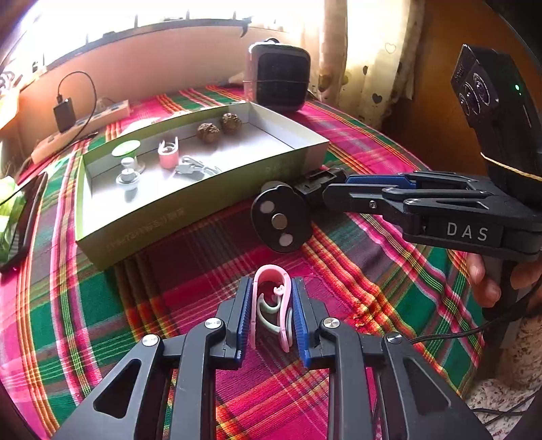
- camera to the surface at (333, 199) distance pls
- Estimated at 5.3 inches.
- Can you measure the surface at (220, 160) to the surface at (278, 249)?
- Roughly 4.9 inches in a straight line.
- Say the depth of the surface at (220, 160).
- Somewhere near 8.3 inches.
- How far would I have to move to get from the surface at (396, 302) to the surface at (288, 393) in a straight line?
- My estimate is 4.0 inches.
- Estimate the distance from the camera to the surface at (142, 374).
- 1.8 inches or so.
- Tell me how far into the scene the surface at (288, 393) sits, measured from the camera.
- About 3.5 inches.
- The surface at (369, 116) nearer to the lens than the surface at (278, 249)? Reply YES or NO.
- NO
